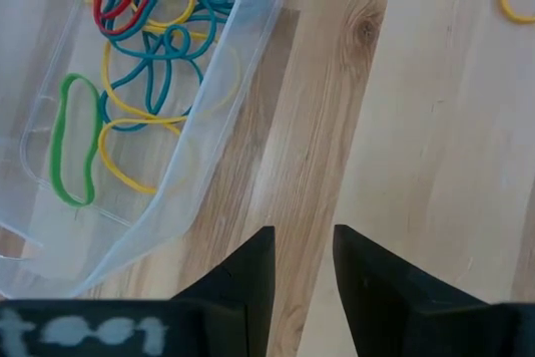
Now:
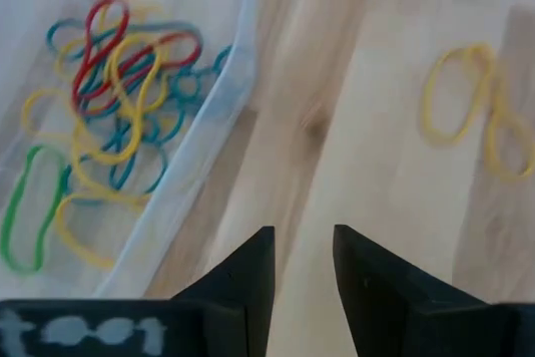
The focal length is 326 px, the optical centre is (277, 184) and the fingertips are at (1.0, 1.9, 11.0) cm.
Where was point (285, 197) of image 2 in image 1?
[335, 109]
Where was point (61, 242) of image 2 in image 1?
[108, 171]
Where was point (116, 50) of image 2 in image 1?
out of view
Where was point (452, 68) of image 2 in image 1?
out of view
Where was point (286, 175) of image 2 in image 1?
[334, 83]
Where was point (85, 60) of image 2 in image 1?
out of view
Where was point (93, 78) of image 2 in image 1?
out of view
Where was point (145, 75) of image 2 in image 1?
out of view
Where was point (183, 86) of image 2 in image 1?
out of view
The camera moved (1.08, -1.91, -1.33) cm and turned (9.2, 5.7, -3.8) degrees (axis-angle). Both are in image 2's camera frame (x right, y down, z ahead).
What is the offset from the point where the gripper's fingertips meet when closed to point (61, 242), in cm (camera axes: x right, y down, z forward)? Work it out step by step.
Same point in image 1: (108, 171)
Lens distortion: small
With the camera's turn undone = (108, 171) rotated by (-9.2, -5.7, 3.8) degrees = (63, 211)
Disparity in y = 211 - 242 = -31 px
Pixels from centre = 211 - 184 = 27 px
Depth = (focal length * move down - pixels from centre * move ahead) / disparity = (326 * (-1.91) - 27 * (-1.33)) / (-31) = (-622.66 - (-35.91)) / (-31) = -586.75 / (-31) = 18.9 cm
Right of the camera ≈ -12.7 cm
Down from the camera ≈ 3.4 cm
From the fingertips = (right, down, depth) - fingertips = (-12.7, 3.4, 18.9) - (1.0, 1.9, 11.0) = (-13.7, 1.5, 7.9) cm
Between the fingers? no
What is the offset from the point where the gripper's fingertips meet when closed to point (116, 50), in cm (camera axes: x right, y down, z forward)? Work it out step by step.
Same point in image 1: out of view, so can't triangulate
Estimated depth ≈ 20.1 cm
Right of the camera ≈ -10.1 cm
Down from the camera ≈ -8.3 cm
From the fingertips = (right, down, depth) - fingertips = (-10.1, -8.3, 20.1) - (1.0, 1.9, 11.0) = (-11.1, -10.2, 9.1) cm
Between the fingers? no
